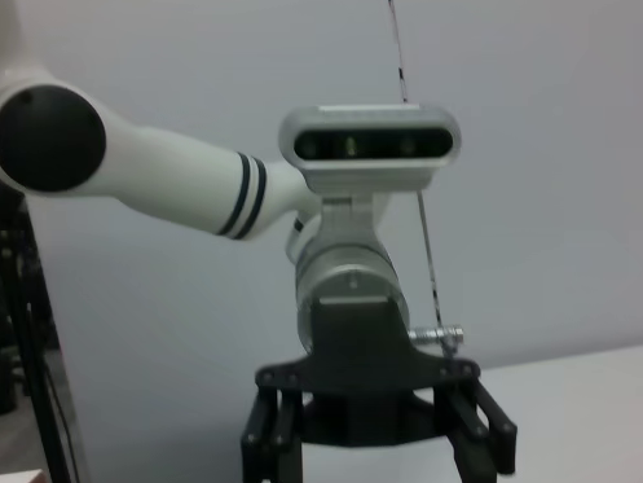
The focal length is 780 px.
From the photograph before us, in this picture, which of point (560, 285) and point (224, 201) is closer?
point (224, 201)

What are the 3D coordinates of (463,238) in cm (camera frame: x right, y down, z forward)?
(15.8, -0.3, 87.0)

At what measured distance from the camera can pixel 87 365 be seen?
2.928ft

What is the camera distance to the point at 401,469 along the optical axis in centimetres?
66.3

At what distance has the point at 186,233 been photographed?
0.869 meters

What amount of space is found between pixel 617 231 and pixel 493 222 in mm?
135

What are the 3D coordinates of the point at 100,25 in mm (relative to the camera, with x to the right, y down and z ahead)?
(-235, -229, 843)

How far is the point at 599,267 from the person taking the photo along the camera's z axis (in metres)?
0.871

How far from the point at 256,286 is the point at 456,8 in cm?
36.9

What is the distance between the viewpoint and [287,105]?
2.792 ft

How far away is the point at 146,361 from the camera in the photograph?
0.890m

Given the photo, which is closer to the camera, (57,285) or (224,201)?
(224,201)

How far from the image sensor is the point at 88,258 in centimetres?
87.5

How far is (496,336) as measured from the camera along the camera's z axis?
2.898 feet

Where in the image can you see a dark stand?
[40, 396]

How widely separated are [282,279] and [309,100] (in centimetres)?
19.9

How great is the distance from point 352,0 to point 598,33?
262 millimetres
